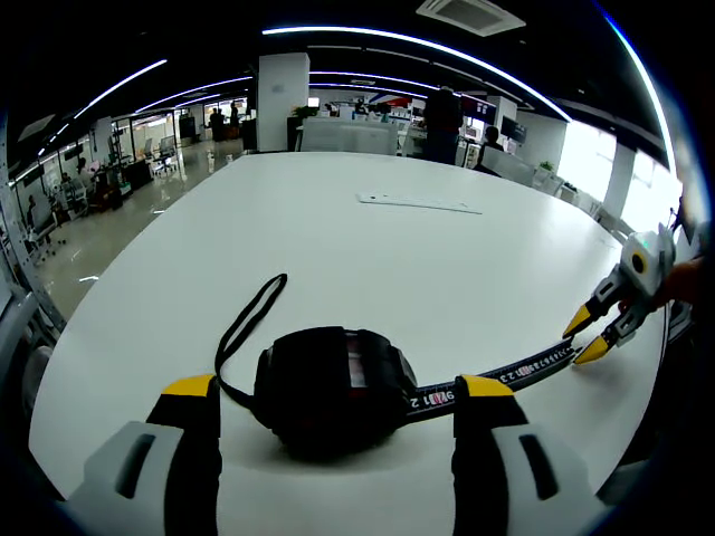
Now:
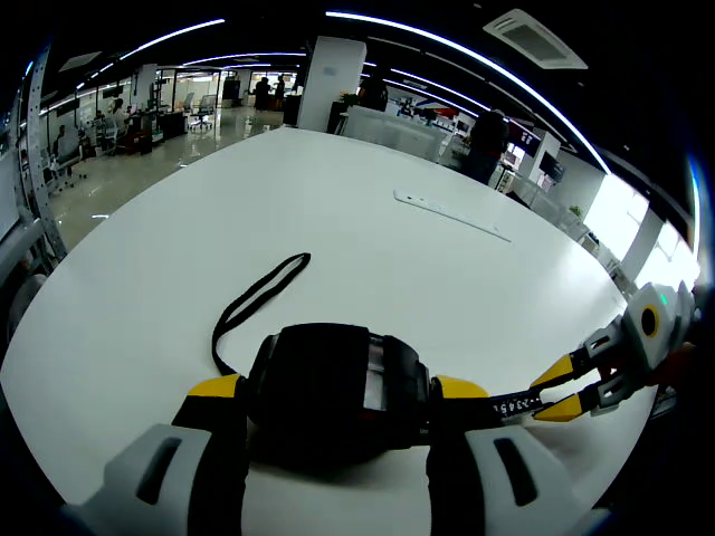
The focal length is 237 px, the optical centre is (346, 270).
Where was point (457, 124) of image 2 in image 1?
[413, 111]
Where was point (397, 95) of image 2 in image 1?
[348, 97]
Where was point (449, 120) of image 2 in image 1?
[404, 108]
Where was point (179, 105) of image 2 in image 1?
[140, 153]
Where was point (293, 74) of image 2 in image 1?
[243, 99]
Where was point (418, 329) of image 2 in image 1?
[402, 319]
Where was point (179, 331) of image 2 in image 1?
[185, 367]
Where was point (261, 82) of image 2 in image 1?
[215, 113]
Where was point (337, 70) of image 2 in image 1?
[285, 86]
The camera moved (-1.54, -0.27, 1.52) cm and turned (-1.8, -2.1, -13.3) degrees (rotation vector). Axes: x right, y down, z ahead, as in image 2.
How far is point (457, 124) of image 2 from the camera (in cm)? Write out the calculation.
Same point in image 1: (413, 111)
Lens distortion: too large to triangulate
Depth ≈ 461.4 cm
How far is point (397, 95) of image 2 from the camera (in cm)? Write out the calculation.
Same point in image 1: (348, 97)
Lens distortion: too large to triangulate
Depth ≈ 464.0 cm
